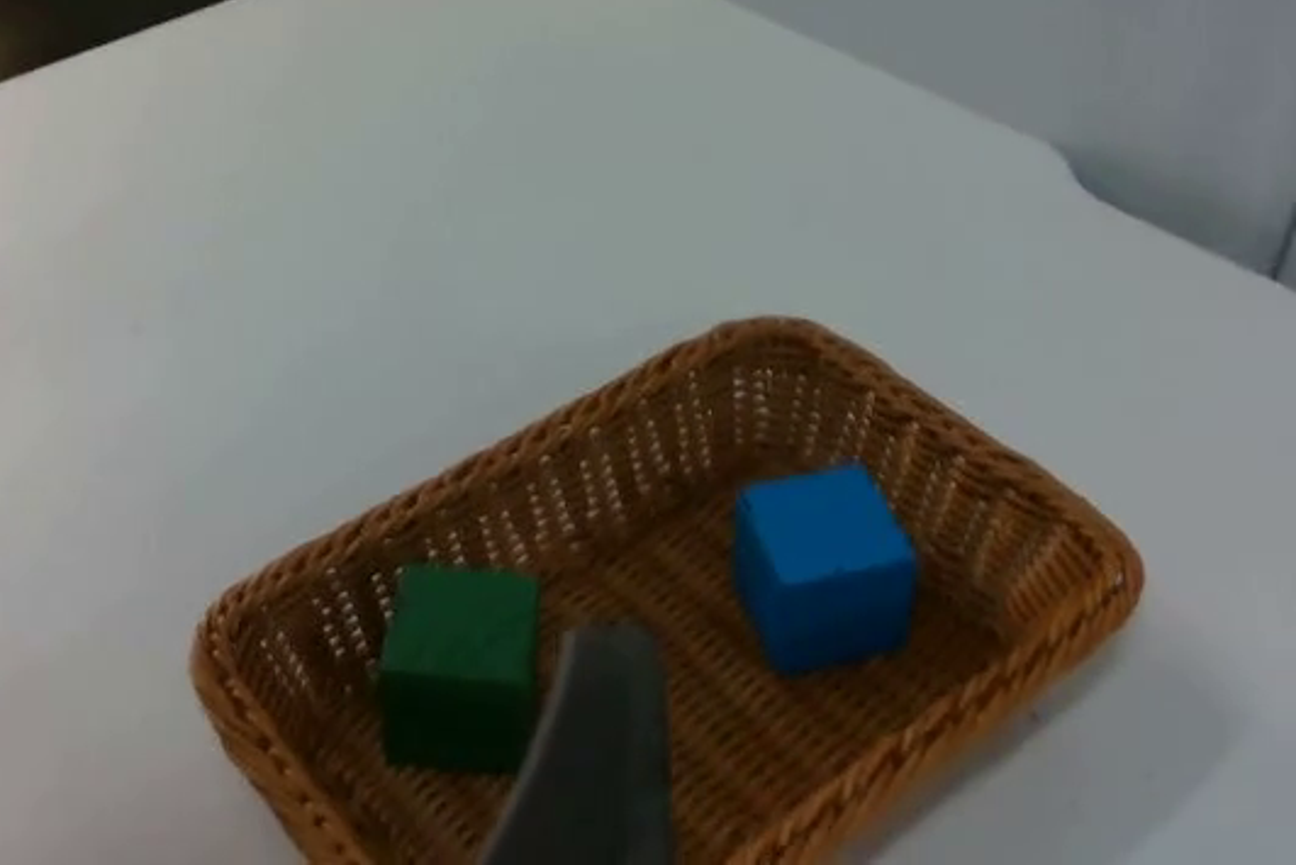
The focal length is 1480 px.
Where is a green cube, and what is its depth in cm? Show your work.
Pixel: (459, 651)
Endpoints: (457, 568), (457, 771)
Size in pixels = 771 - 568 = 203 px
Real size ≈ 6.8 cm
Depth = focal length * real size / size in pixels = 1480 * 6.8 / 203 = 49.6 cm
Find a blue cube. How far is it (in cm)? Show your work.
Pixel: (822, 554)
Endpoints: (803, 475), (847, 660)
Size in pixels = sqrt((847 - 803)^2 + (660 - 475)^2) = 190 px
Real size ≈ 6.8 cm
Depth = focal length * real size / size in pixels = 1480 * 6.8 / 190 = 53.0 cm
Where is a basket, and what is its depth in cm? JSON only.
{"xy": [605, 500], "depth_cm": 59.3}
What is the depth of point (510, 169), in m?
0.83
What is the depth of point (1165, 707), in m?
0.54
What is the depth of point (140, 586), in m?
0.60
